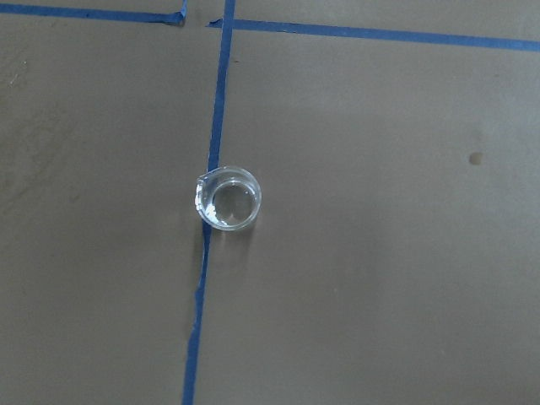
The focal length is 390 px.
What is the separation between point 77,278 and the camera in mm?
350

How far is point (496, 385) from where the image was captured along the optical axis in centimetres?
34.3

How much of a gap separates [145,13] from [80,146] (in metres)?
0.14

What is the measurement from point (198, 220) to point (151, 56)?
165mm

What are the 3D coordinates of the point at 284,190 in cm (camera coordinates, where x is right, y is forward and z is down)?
(1.3, 36.1, -1.0)

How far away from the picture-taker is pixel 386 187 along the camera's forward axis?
36.2 cm

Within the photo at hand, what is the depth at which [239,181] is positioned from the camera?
35.9 centimetres

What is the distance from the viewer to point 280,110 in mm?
369

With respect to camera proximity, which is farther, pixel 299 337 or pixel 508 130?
pixel 508 130

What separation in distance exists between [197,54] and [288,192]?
0.16m

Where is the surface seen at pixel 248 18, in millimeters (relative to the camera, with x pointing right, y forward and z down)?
(-22, 379, -177)

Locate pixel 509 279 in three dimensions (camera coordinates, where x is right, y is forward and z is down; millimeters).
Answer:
(216, 353, 71)

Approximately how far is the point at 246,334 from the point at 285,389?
0.190 ft

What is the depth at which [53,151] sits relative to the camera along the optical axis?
0.36 meters

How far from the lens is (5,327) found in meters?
0.34

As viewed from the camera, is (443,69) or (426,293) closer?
(426,293)

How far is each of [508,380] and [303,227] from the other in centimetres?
22.5

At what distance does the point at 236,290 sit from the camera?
0.35 metres

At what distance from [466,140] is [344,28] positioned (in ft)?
0.52

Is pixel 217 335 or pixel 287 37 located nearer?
pixel 217 335

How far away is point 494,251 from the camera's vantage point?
0.36 m
